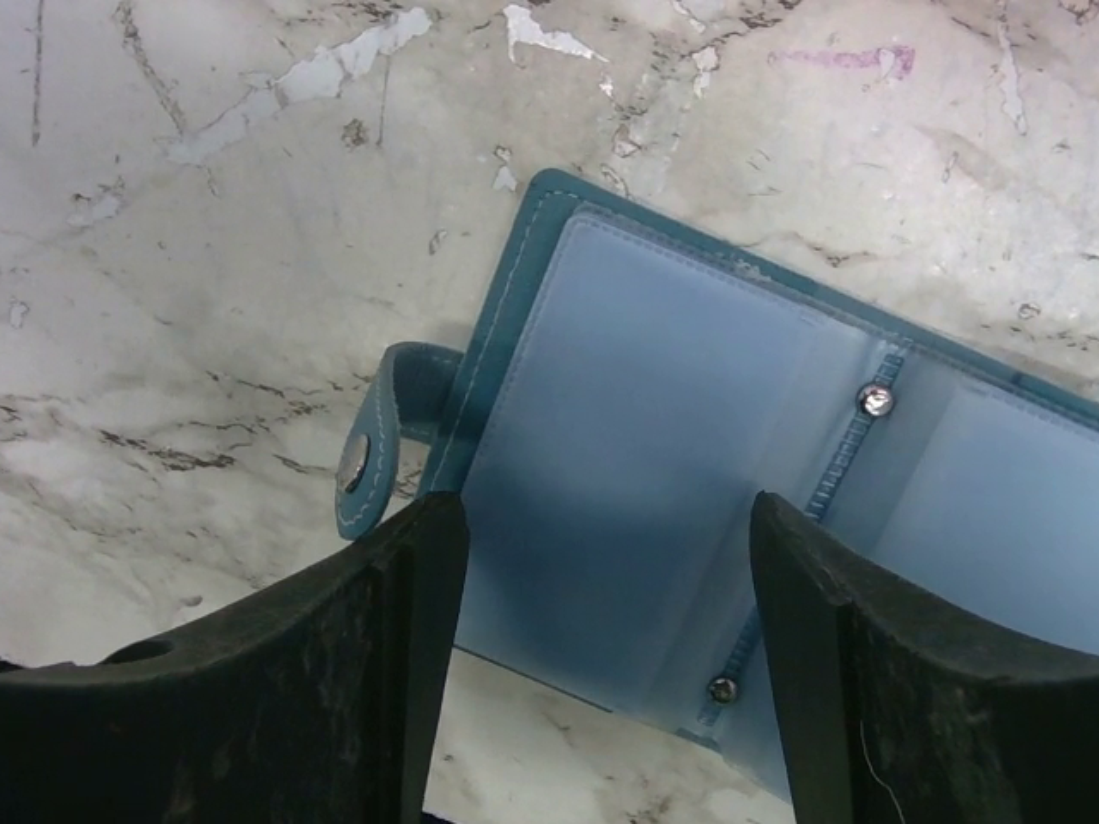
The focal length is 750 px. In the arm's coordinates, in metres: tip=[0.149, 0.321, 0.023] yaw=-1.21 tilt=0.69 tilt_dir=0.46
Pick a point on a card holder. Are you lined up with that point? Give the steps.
Card holder: pixel (673, 381)
Going straight down, the gripper lands at: (609, 501)
Gap right in the picture: about 0.013 m
Gap up in the picture: about 0.025 m
Picture right, in the arm's axes = (cos(yaw), sin(yaw)) = (cos(-1.21), sin(-1.21)) = (0.353, -0.936)
Picture up, in the arm's axes = (-sin(yaw), cos(yaw)) = (0.936, 0.353)
Move = gap right * picture right + gap up * picture up = 0.013 * (0.353, -0.936) + 0.025 * (0.936, 0.353) = (0.028, -0.003) m
New position = tip + move = (0.149, 0.321) + (0.028, -0.003) = (0.177, 0.318) m
Distance to move = sqrt(0.028^2 + (-0.003)^2) = 0.028 m
Lined up (within 0.02 m)? 0.028 >= 0.02, so no
